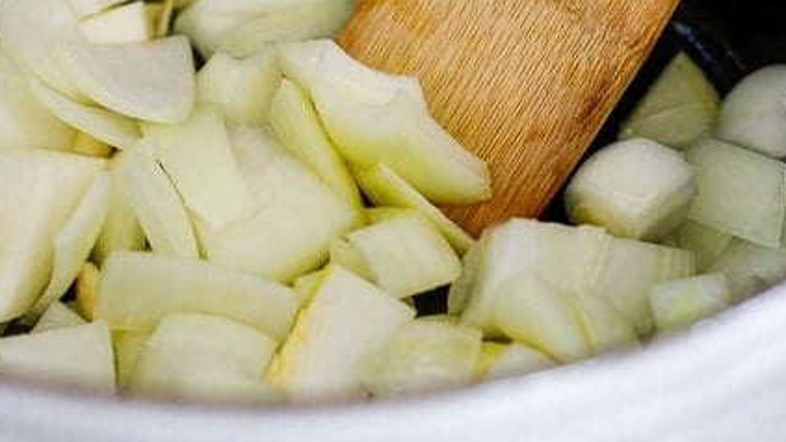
Operator: Give the true size of the onion piece at x=188, y=292 along its longest axis.
Robot: About 32mm, I think.
Operator: How far off is the onion piece at x=188, y=292 from whoever took this picture?
Robot: About 322mm.
